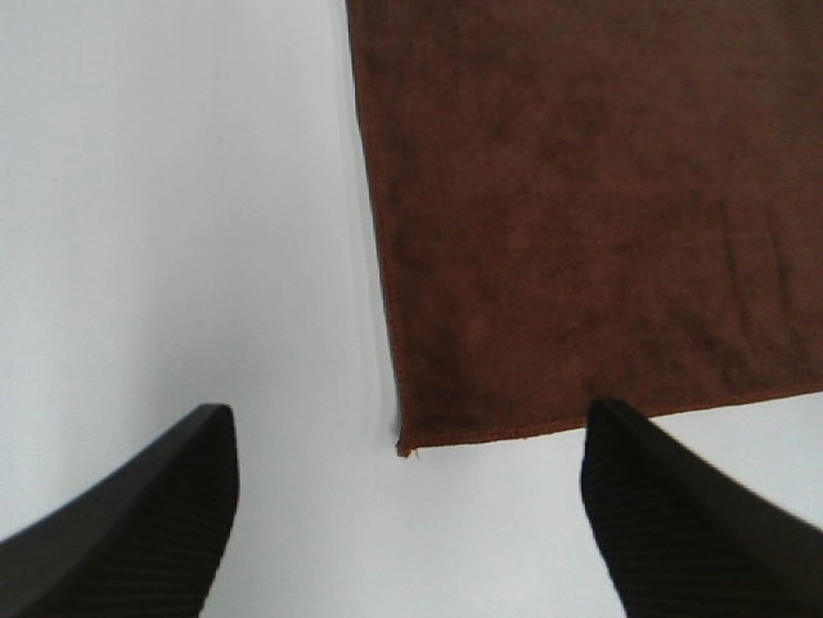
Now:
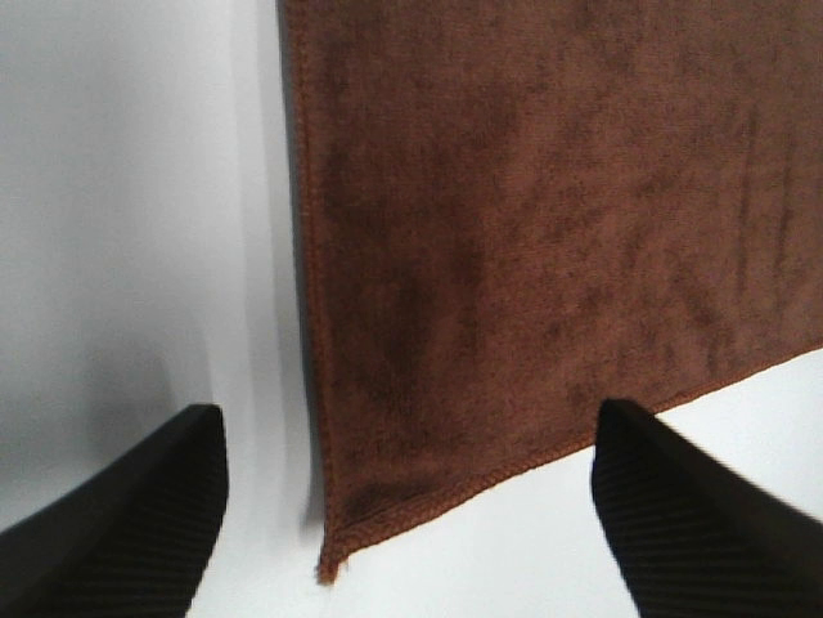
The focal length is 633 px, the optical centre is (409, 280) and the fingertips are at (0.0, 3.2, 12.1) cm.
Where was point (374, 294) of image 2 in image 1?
[427, 303]
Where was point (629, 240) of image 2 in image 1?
[616, 281]
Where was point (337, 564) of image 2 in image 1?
[410, 447]
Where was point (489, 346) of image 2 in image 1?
[509, 341]
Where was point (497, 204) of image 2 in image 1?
[503, 256]
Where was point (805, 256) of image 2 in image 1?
[819, 303]
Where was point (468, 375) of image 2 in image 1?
[495, 358]
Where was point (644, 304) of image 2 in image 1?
[642, 327]
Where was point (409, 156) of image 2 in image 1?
[441, 231]
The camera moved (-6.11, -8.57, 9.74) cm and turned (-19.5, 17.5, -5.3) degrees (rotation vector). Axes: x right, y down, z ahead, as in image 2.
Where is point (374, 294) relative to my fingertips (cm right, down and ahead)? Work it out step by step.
Same point in image 1: (427, 303)
Lens distortion: small
Corrected for the turn = (427, 303) rotated by (19.5, -17.5, 5.3) degrees = (232, 68)
Parallax in y = 68 − 294 = -226 px
Pixels from centre = 68 − 280 = -212 px
Depth = (focal length × move down − pixels from centre × move ahead) ÷ parallax = (633 × (-8.57) − (-212) × 9.74) ÷ (-226) = (-5424.81 − (-2064.88)) ÷ (-226) = -3359.93 ÷ (-226) = 14.9 cm
Right of the camera = (x − centre x) × depth ÷ focal length = (374 − 409) × 14.9 ÷ 633 = -0.8 cm
Down from the camera = (y − centre y) × depth ÷ focal length = (294 − 280) × 14.9 ÷ 633 = 0.3 cm
From the fingertips = (right, down, depth) − fingertips = (-0.8, 0.3, 14.9) − (0.0, 3.2, 12.1) = (-0.8, -2.9, 2.8) cm
Between the fingers? no
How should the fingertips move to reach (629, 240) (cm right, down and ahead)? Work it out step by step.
Same point in image 1: (616, 281)
Lens distortion: small
Corrected for the turn = (616, 281) rotated by (19.5, -17.5, 5.3) degrees = (429, 72)
Parallax in x = 429 − 629 = -200 px
Pixels from centre = 429 − 409 = 20 px
Depth = (focal length × move right − pixels from centre × move ahead) ÷ parallax = (633 × (-6.11) − 20 × 9.74) ÷ (-200) = (-3867.63 − 194.8) ÷ (-200) = -4062.43 ÷ (-200) = 20.3 cm
Right of the camera = (x − centre x) × depth ÷ focal length = (629 − 409) × 20.3 ÷ 633 = 7.1 cm
Down from the camera = (y − centre y) × depth ÷ focal length = (240 − 280) × 20.3 ÷ 633 = -1.3 cm
From the fingertips = (right, down, depth) − fingertips = (7.1, -1.3, 20.3) − (0.0, 3.2, 12.1) = (7.1, -4.5, 8.2) cm
Between the fingers? no
